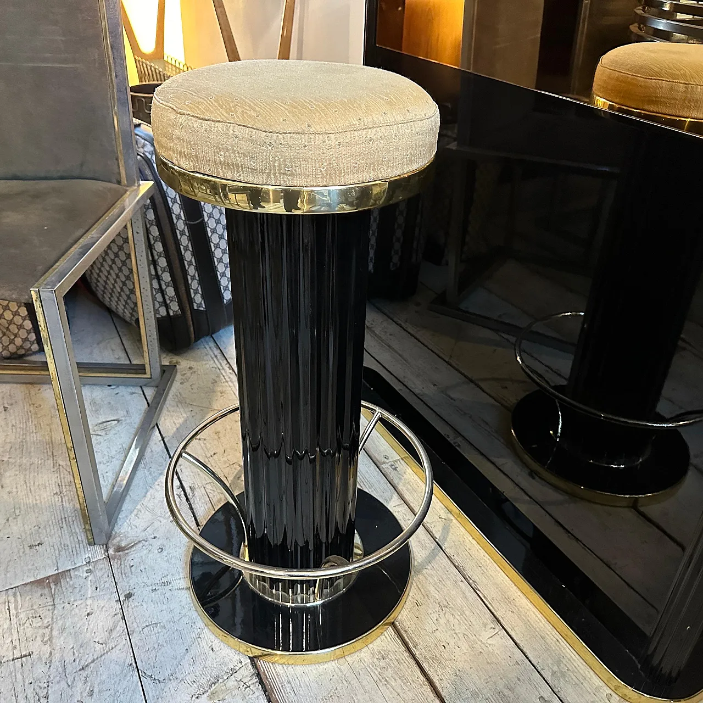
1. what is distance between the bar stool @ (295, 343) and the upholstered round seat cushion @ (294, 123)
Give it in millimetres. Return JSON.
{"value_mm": 369}
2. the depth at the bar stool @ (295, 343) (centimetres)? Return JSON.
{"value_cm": 145.0}
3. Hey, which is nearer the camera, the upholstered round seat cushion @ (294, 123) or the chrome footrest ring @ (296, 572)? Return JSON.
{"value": "upholstered round seat cushion"}
